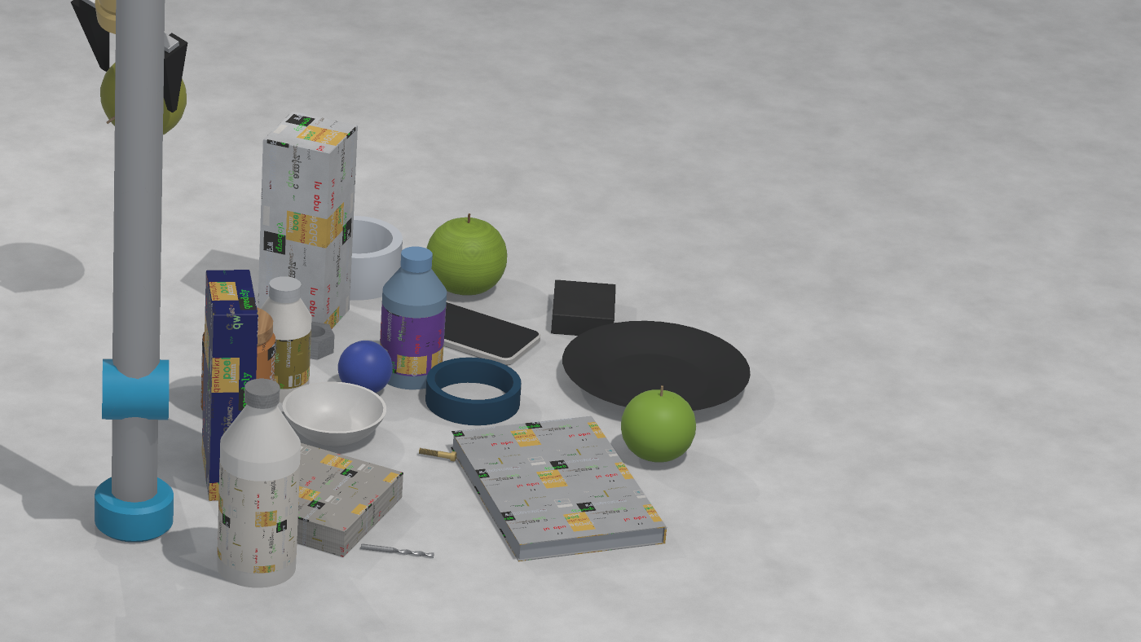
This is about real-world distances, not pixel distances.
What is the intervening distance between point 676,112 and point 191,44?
575 millimetres

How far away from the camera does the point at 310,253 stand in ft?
11.06

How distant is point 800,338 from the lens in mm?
3486

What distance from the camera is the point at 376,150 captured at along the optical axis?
12.491ft

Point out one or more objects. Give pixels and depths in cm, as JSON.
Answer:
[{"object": "bottle", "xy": [258, 492], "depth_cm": 296.0}]

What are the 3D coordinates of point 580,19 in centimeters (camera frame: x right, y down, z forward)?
(1.2, -36.6, 417.4)

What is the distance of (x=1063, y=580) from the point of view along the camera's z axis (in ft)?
10.21

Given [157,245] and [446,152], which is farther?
[446,152]

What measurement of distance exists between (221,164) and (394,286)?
512mm

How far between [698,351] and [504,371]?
211 millimetres

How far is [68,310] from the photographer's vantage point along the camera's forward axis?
3429mm

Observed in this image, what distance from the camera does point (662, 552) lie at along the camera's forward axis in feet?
10.19

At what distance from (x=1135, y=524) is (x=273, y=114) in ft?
3.82

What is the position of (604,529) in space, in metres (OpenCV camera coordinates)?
(0.030, 0.187, 3.098)

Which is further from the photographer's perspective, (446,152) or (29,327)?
(446,152)

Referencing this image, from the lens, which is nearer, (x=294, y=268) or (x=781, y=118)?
(x=294, y=268)

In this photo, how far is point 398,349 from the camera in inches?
130.64

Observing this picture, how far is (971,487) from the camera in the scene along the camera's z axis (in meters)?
3.25
